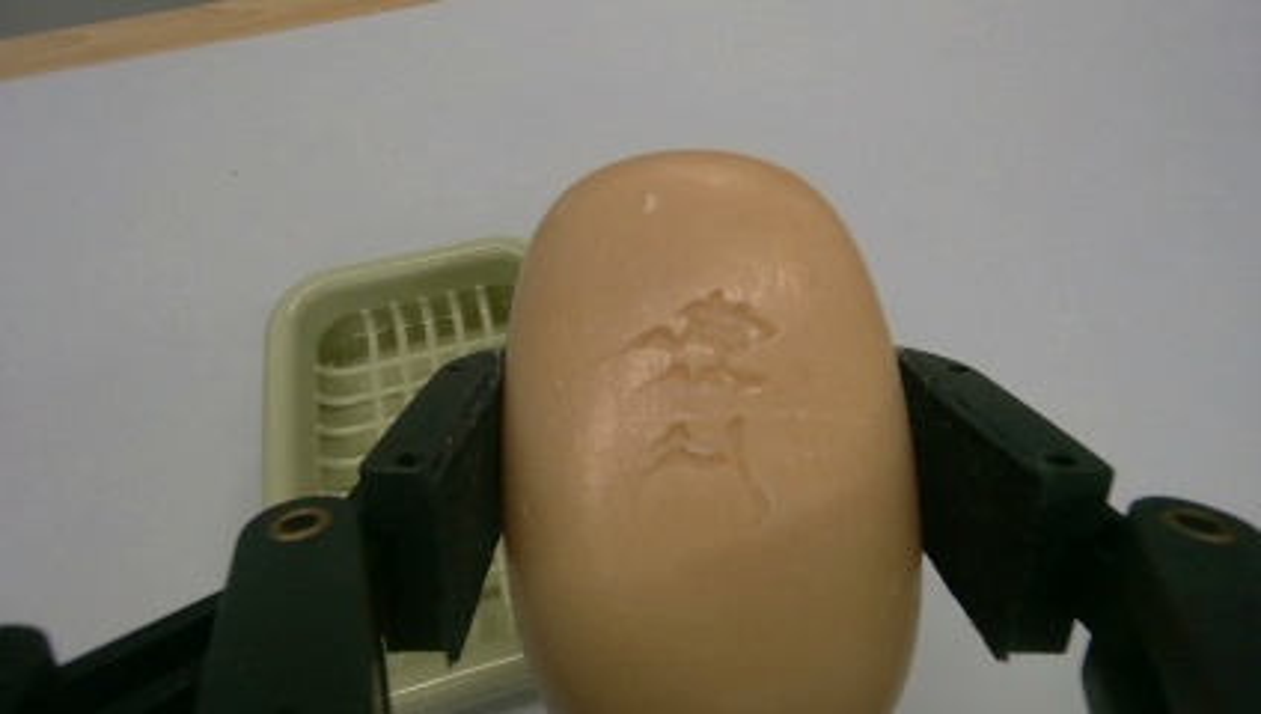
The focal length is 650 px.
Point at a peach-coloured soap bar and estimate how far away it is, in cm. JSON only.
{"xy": [712, 513], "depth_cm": 7.2}
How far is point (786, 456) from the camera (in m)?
0.074
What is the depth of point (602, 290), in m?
0.082
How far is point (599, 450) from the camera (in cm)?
7.5
